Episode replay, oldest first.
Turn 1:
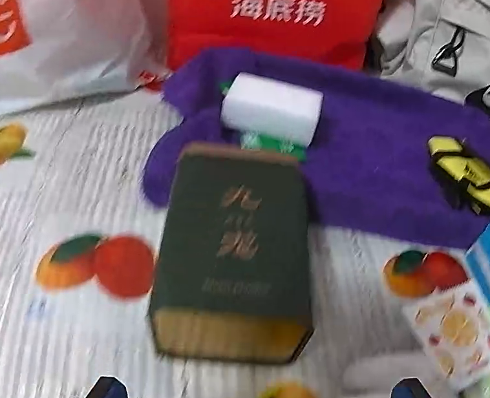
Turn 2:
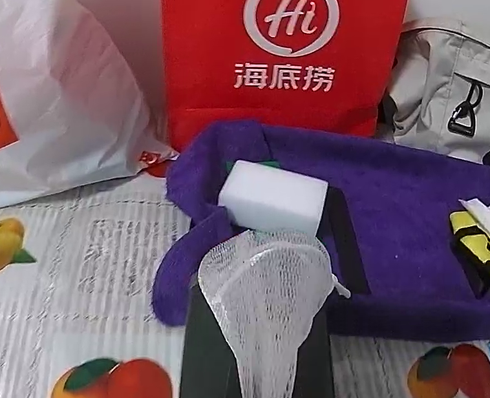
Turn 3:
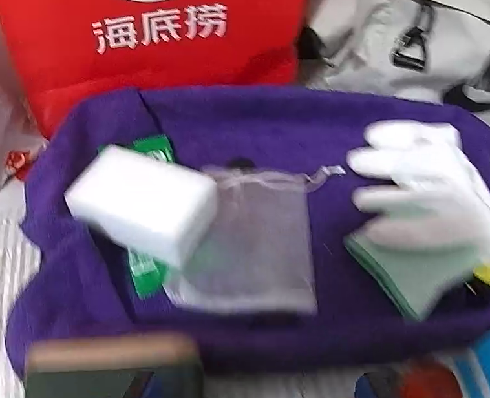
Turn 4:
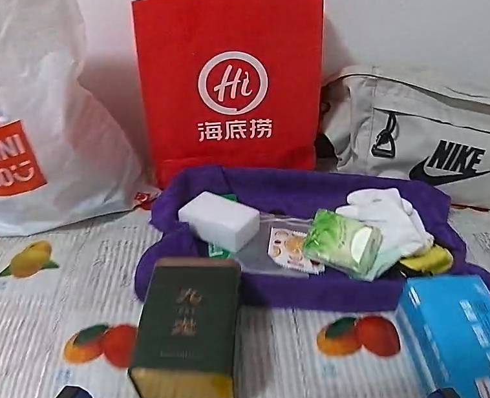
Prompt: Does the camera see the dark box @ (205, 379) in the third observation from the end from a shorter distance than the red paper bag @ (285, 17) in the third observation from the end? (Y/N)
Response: Y.

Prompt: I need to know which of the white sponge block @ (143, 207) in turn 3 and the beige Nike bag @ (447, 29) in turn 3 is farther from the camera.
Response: beige Nike bag

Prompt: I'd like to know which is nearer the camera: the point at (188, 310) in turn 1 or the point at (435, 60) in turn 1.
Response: point at (188, 310) in turn 1

